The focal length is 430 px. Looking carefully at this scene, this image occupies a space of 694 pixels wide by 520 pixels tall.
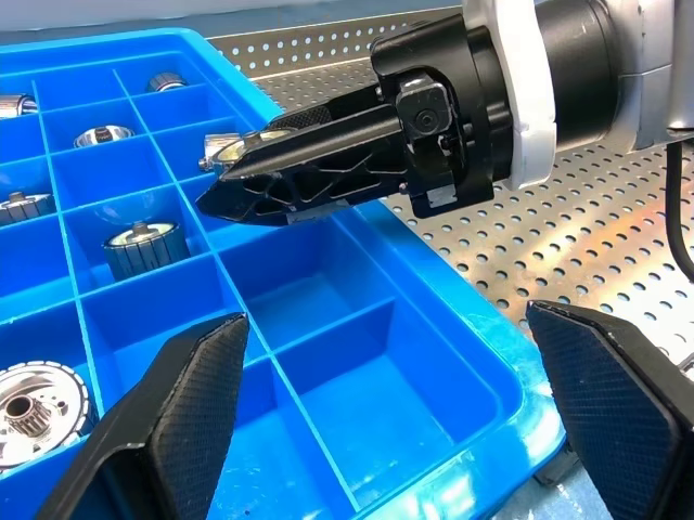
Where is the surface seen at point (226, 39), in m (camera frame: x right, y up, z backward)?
(-0.123, 0.228, -0.421)

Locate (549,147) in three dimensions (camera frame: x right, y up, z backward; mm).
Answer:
(59, 35, -123)

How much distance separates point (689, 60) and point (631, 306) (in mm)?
192

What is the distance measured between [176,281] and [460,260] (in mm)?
173

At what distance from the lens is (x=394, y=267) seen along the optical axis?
16.1cm

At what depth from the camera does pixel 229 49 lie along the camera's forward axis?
429mm

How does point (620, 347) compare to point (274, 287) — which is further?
point (274, 287)

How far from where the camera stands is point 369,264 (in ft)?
0.577

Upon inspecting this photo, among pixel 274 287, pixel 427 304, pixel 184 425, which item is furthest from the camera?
pixel 274 287

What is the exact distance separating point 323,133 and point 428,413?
11.7 centimetres

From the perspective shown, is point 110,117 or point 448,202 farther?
point 110,117

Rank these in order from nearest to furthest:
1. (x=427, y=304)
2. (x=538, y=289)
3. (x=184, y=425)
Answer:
1. (x=184, y=425)
2. (x=427, y=304)
3. (x=538, y=289)

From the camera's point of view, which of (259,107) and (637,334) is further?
(259,107)

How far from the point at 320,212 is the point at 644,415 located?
109 mm

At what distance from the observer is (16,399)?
5.56 inches

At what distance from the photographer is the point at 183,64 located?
0.979 feet

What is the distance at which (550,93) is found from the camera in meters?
0.116

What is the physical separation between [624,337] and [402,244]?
0.093 meters

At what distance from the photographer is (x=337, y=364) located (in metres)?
0.176

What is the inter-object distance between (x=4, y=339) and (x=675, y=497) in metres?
0.198

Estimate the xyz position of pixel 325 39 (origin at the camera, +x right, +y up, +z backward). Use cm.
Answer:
(-2.7, 26.4, -48.9)

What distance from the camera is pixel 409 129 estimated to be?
0.120 meters

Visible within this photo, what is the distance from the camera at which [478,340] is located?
131mm
